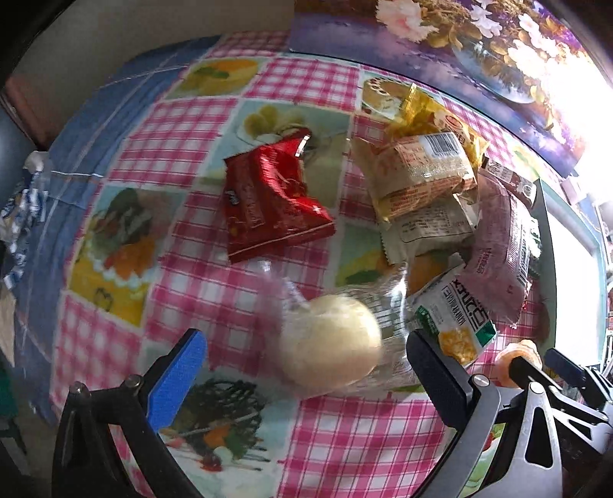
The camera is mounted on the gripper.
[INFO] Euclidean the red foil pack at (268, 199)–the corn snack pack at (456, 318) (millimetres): 140
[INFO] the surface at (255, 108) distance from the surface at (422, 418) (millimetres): 314
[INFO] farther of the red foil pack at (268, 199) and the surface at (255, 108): surface at (255, 108)
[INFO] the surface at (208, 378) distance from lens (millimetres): 135
